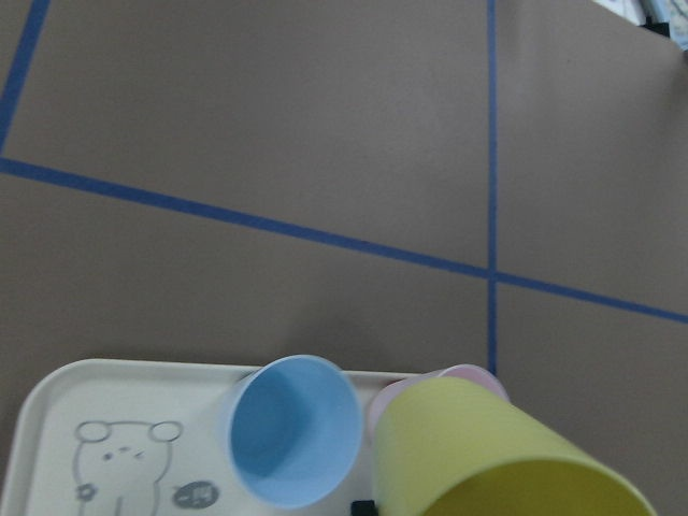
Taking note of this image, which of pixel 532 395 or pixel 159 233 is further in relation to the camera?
pixel 532 395

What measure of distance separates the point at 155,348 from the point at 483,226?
309mm

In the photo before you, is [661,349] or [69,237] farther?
[661,349]

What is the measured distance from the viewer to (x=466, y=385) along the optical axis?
0.186 m

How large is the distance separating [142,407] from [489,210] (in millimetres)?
347

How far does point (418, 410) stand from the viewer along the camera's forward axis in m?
0.175

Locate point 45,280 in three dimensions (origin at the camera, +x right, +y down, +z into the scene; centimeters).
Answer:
(-18.3, 1.2, 30.6)

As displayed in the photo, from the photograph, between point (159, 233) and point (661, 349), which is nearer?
point (159, 233)

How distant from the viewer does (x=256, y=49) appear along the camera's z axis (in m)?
0.409

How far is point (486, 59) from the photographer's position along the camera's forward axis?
1.744ft

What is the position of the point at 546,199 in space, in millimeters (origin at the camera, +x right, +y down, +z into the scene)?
(211, -64, 523)

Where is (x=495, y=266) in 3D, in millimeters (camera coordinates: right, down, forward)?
(141, 5, 470)

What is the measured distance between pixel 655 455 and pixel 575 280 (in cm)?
19.7

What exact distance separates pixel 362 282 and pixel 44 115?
25.1 cm

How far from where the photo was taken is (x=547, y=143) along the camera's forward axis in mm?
544

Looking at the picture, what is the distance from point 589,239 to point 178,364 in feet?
1.443

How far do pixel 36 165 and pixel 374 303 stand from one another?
25.6cm

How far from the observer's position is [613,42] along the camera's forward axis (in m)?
0.647

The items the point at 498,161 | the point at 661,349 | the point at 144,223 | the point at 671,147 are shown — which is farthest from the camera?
the point at 671,147

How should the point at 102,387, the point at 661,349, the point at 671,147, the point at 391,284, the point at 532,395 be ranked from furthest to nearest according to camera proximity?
1. the point at 671,147
2. the point at 661,349
3. the point at 532,395
4. the point at 391,284
5. the point at 102,387

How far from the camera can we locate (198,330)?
339mm

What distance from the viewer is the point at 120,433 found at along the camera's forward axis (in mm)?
303

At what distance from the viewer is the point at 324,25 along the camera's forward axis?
446 millimetres
